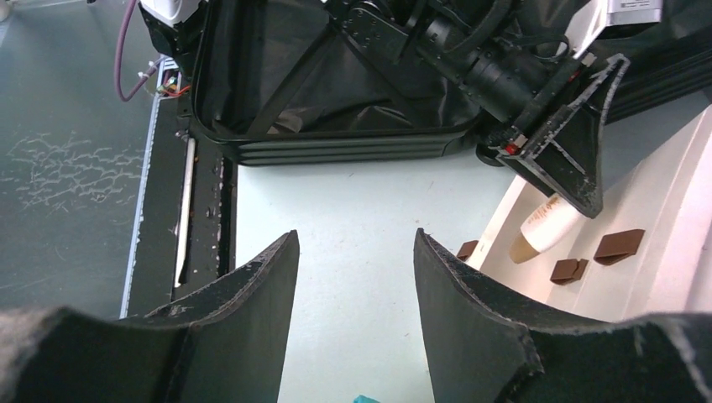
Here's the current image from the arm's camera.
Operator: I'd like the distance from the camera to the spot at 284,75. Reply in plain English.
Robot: Roughly 57.8 cm from the viewpoint.
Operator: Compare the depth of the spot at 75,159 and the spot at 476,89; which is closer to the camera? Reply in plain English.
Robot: The spot at 476,89 sits closer.
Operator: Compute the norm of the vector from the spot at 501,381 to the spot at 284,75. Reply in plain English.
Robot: It comes to 58.4 cm.
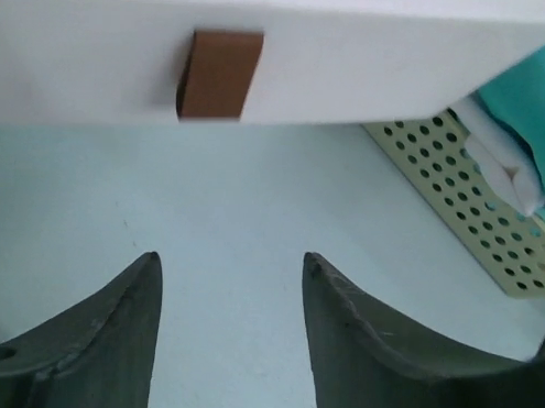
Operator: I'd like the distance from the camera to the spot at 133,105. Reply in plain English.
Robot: Roughly 15.5 cm from the viewpoint.
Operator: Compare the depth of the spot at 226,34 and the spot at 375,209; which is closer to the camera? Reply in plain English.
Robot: The spot at 226,34 sits closer.
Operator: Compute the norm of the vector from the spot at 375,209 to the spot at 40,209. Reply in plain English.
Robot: It comes to 25.1 cm.
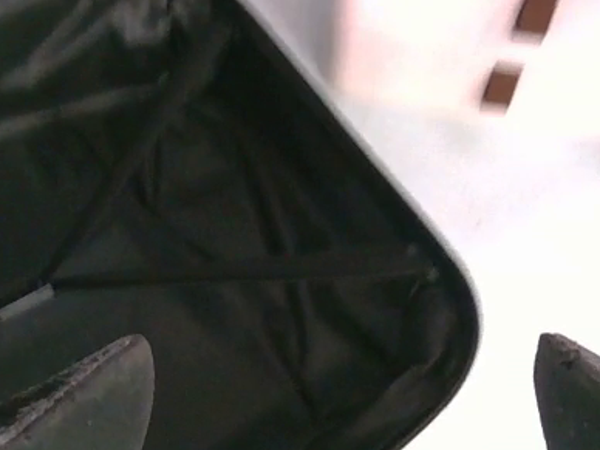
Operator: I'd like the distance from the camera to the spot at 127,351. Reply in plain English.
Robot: Roughly 13.7 cm from the viewpoint.
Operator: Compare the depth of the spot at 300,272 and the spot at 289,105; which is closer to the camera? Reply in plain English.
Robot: The spot at 300,272 sits closer.
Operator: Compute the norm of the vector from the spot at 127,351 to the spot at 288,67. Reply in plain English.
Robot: It comes to 31.1 cm.
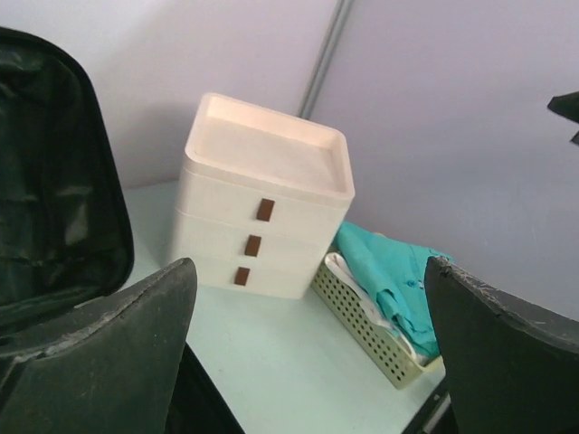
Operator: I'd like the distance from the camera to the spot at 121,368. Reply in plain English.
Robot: Roughly 9.3 cm from the viewpoint.
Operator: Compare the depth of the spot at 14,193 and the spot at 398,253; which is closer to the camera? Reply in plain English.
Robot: The spot at 14,193 sits closer.
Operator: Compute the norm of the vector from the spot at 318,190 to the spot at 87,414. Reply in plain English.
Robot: It comes to 54.0 cm.
